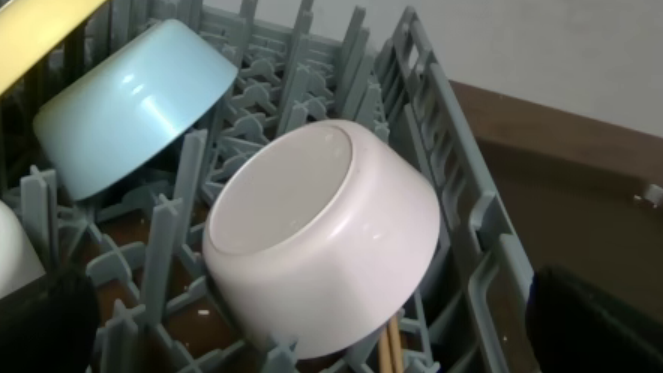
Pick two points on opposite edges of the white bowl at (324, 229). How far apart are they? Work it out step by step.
Physical size ~ 10.4 cm
Opposite edges: (213, 205), (425, 272)
Apparent size = sqrt((425 - 213)**2 + (272 - 205)**2) = 222 px
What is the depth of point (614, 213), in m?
0.47
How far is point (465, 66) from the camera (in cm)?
61.9
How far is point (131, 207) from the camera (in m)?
0.30
